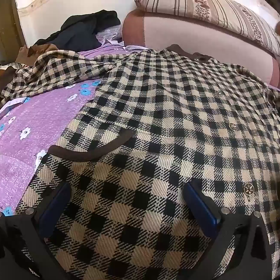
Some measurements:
the checked coat at x=161, y=120 depth (from camera) (centimeters)	16
the spot at x=184, y=200–the checked coat at x=161, y=120 distance (centimeters)	10
measured depth of the spot at x=157, y=125 (centimeters)	16
lens-to-spot at x=19, y=192 distance (centimeters)	9
depth diff the spot at x=202, y=117 - the spot at x=118, y=187 (centimeters)	7
the spot at x=219, y=122 observed depth (centimeters)	16
